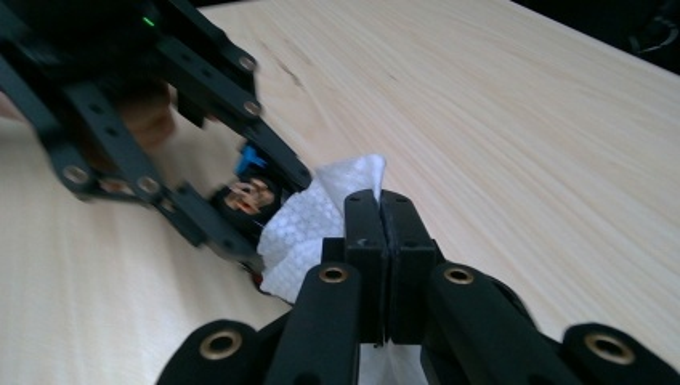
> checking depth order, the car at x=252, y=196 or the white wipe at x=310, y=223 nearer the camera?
the white wipe
